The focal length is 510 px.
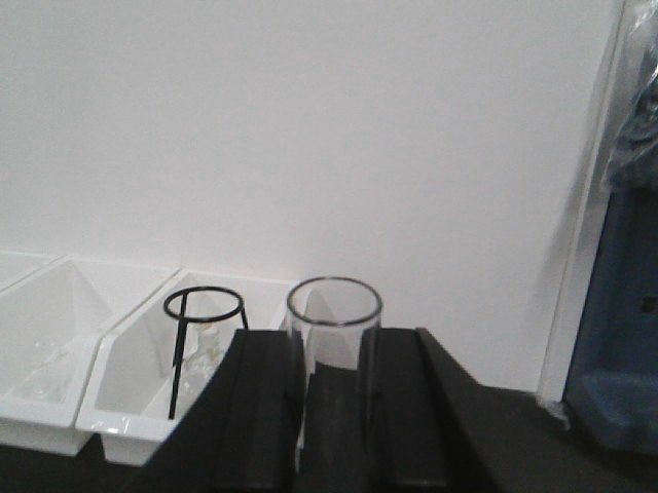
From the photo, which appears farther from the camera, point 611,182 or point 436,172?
point 436,172

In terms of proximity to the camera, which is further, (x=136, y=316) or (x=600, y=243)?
(x=600, y=243)

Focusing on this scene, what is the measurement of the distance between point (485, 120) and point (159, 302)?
41.3 centimetres

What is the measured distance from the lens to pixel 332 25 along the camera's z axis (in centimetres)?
55.3

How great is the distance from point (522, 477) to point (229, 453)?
0.040m

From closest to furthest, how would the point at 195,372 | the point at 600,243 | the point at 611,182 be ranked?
1. the point at 611,182
2. the point at 195,372
3. the point at 600,243

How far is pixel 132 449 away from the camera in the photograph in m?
0.469

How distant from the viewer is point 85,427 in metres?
0.444

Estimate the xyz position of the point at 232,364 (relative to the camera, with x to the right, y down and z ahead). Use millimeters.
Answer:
(-19, 26, 99)

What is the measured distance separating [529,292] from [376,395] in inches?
22.34

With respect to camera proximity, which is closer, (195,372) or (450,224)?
(195,372)

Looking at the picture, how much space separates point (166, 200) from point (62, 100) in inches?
6.58

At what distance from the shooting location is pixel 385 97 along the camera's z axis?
56.7cm

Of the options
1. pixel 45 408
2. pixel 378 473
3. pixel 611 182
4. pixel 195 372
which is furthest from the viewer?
pixel 195 372

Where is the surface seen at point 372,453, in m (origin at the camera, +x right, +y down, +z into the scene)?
(0.007, 0.037, 0.084)

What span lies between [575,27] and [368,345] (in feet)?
1.773

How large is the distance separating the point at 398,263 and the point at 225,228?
21.7 cm

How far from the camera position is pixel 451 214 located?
595 millimetres

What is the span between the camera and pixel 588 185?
55.8 cm

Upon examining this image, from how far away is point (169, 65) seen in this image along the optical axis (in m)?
0.586

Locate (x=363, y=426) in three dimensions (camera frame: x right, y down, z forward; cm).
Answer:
(0.7, 3.7, 9.5)

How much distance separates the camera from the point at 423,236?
1.987ft

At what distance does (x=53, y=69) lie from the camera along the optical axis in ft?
1.977
